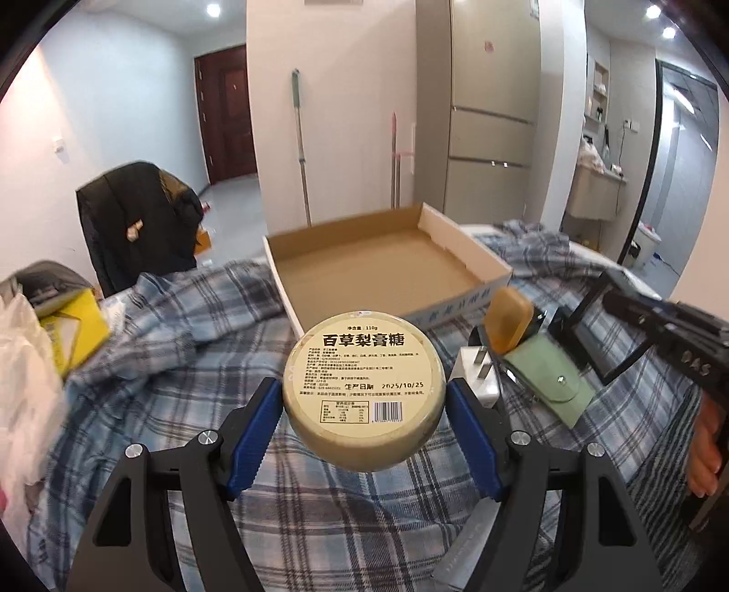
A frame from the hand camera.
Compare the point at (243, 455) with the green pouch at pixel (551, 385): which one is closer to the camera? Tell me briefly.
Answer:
It's the point at (243, 455).
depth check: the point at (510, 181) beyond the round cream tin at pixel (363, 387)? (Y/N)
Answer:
Y.
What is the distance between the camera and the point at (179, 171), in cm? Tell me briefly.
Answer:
Close to 250.6 cm.
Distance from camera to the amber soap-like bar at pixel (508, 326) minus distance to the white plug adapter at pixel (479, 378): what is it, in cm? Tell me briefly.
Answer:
by 5.5 cm
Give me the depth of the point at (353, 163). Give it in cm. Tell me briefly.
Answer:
149.8 cm or so.
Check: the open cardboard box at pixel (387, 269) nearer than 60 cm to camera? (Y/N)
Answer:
Y.
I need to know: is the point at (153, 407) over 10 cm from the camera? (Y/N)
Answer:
Y.
